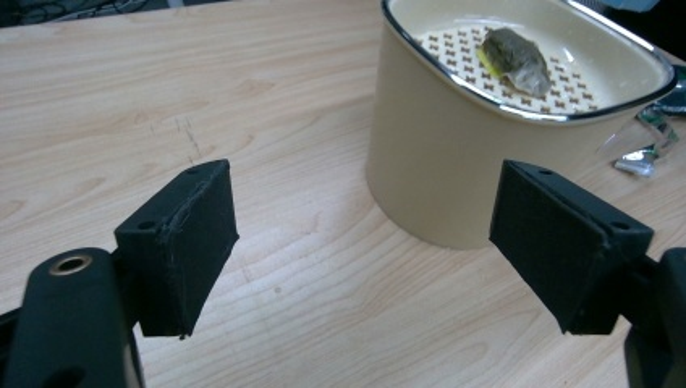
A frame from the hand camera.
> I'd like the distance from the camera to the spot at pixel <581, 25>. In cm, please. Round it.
About 23 cm
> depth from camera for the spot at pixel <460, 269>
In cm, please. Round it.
About 25 cm
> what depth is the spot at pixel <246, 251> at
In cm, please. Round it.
About 23 cm
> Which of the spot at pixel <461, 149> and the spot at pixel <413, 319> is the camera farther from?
The spot at pixel <413, 319>
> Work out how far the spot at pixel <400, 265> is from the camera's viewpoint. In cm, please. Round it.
About 24 cm
